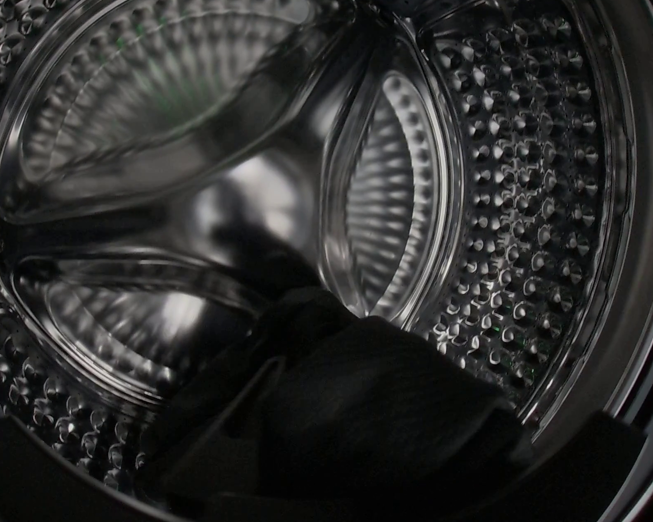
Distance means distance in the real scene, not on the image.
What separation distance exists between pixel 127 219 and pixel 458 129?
340 mm

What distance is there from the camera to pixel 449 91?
0.189m

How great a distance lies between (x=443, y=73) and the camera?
17.4 cm

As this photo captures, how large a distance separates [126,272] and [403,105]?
1.003 ft

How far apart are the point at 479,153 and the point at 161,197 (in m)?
0.319

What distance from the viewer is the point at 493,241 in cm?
22.8

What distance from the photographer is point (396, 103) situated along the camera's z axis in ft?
0.645

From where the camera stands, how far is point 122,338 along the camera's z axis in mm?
131

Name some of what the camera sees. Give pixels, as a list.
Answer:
- drum [532, 179]

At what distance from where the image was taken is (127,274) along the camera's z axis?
0.370ft

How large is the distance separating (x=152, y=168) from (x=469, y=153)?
1.047ft

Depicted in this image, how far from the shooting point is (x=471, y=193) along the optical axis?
0.792 feet

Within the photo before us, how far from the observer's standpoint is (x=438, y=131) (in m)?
0.219

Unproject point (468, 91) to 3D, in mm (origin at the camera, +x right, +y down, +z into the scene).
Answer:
(164, -181, 173)

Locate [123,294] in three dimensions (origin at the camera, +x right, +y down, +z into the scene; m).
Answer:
(-0.158, 0.030, 0.124)
